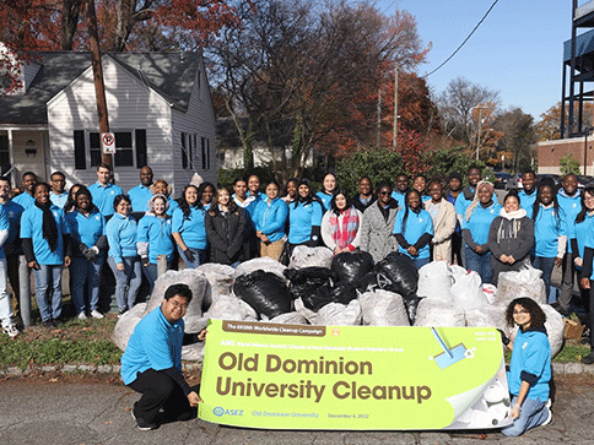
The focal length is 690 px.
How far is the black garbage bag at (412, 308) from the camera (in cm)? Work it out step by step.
Edges: (420, 297), (410, 324)
Actual size ~ 33.7 cm
Size in the image = sqrt((420 - 410)**2 + (324 - 297)**2) = 29 px
Distance from the camera = focal length * actual size / size in the image = 690 * 33.7 / 29 = 801.8 cm
